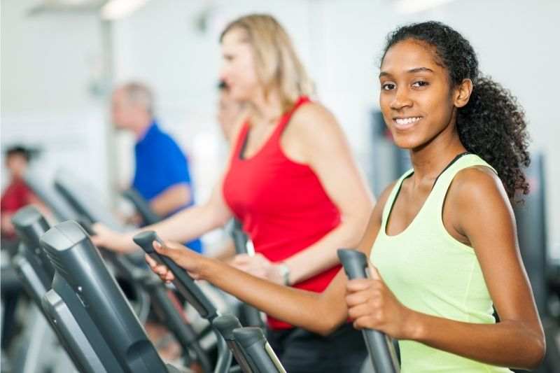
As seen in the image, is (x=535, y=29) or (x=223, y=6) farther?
(x=223, y=6)

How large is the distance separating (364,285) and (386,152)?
4.92 metres

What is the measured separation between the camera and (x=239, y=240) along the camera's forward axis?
6.95 ft

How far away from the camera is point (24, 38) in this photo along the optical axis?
29.4ft

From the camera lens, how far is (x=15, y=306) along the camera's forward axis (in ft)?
16.7

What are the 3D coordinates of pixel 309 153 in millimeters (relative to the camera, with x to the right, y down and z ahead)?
(70, -80, 2305)

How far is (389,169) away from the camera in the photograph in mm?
6027

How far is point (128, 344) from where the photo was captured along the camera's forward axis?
134cm

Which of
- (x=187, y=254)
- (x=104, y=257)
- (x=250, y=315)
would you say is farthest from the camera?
(x=104, y=257)

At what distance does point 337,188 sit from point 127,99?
2.98 meters

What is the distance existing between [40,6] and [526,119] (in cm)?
784

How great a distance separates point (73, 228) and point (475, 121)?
694 mm

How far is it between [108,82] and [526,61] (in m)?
3.93

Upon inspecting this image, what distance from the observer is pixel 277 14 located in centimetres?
980

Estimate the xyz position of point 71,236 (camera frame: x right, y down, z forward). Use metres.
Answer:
(-0.28, 0.07, 1.30)

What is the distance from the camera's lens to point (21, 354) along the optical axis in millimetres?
3613

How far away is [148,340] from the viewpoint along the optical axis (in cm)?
138

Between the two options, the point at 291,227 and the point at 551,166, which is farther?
the point at 551,166

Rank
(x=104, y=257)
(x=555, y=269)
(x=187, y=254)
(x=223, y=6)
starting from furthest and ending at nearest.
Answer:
(x=223, y=6) → (x=555, y=269) → (x=104, y=257) → (x=187, y=254)

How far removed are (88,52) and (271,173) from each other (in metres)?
7.24

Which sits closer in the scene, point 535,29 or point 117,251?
point 117,251

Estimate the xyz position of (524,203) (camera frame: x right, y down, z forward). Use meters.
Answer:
(0.44, 0.03, 1.71)

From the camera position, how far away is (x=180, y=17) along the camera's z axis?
952 centimetres
